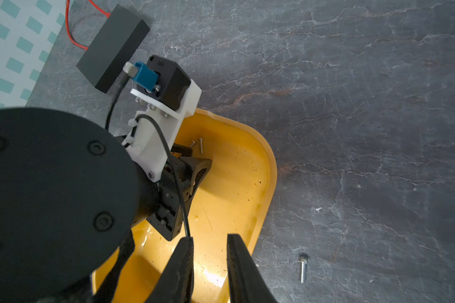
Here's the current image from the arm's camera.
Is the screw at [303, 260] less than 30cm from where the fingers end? Yes.
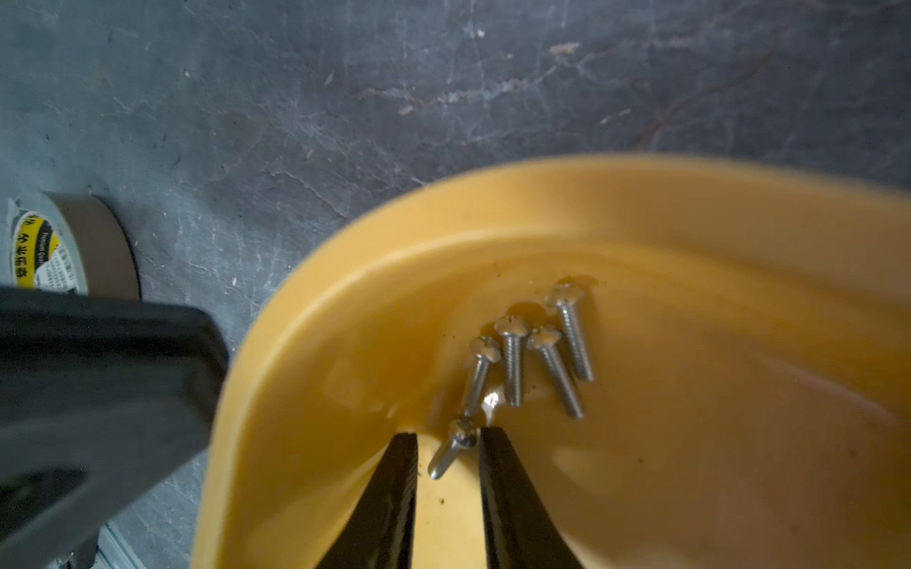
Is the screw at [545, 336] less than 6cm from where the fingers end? Yes.
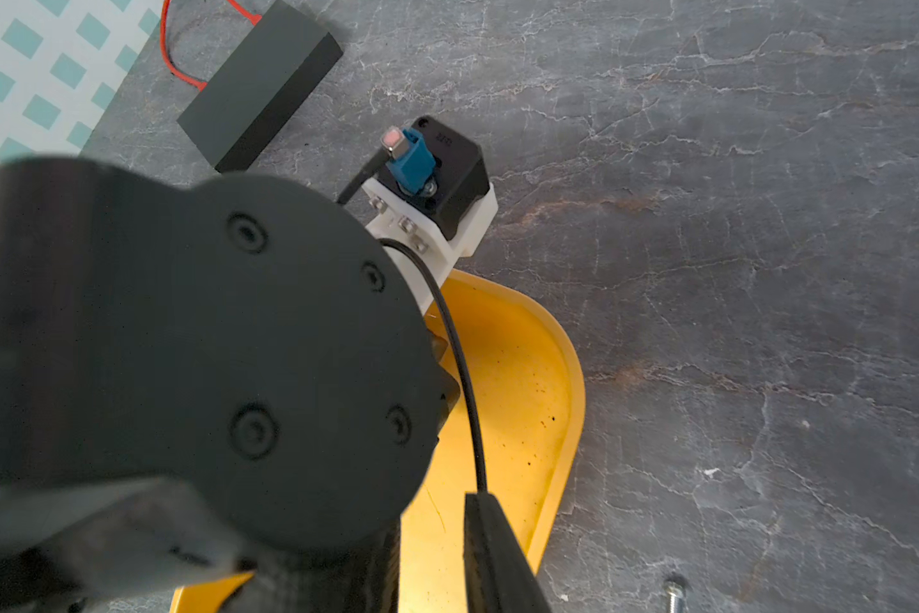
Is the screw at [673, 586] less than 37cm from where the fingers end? Yes.
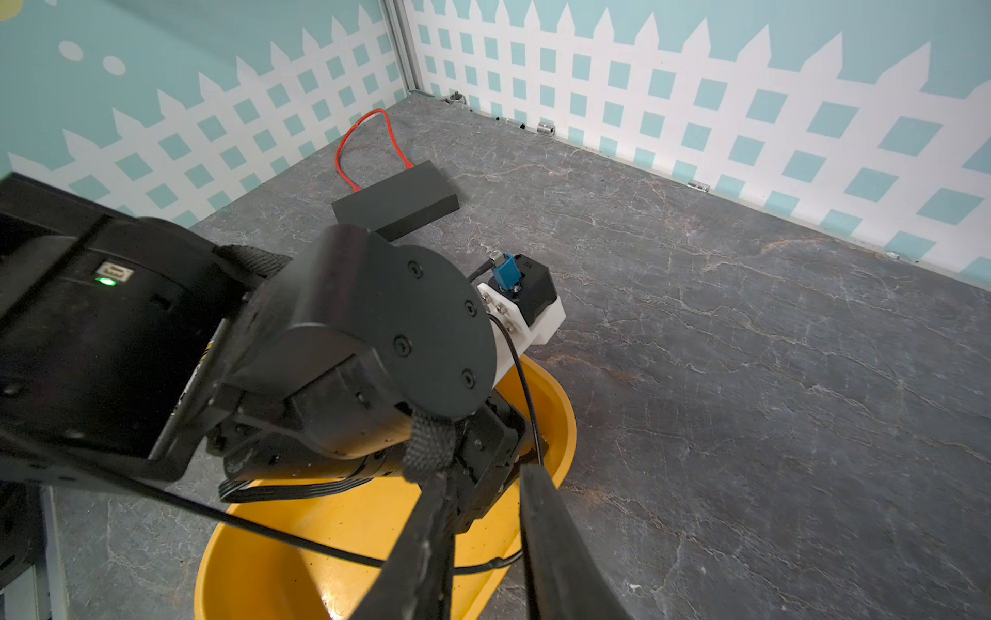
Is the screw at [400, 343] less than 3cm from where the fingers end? No.
